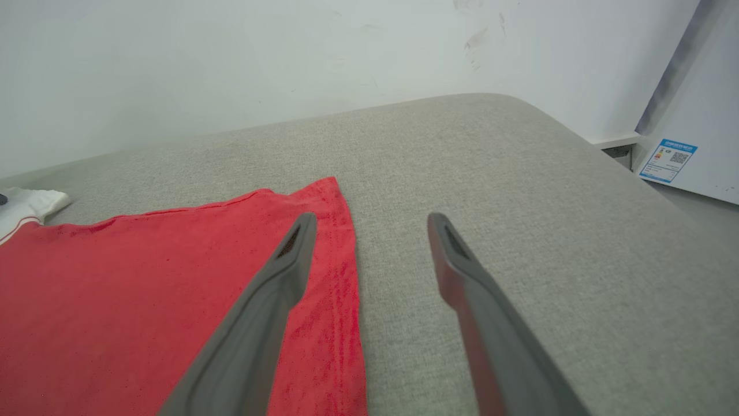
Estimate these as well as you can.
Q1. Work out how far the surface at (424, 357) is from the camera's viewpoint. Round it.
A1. Somewhere near 6 inches.

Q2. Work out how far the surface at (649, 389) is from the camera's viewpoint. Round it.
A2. Somewhere near 5 inches.

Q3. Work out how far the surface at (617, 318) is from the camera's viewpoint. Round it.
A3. Somewhere near 6 inches.

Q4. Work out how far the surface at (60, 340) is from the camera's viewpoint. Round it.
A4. Somewhere near 7 inches.

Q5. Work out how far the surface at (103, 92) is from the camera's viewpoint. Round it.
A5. Somewhere near 19 inches.

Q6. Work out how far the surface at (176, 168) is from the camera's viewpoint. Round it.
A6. Somewhere near 12 inches.

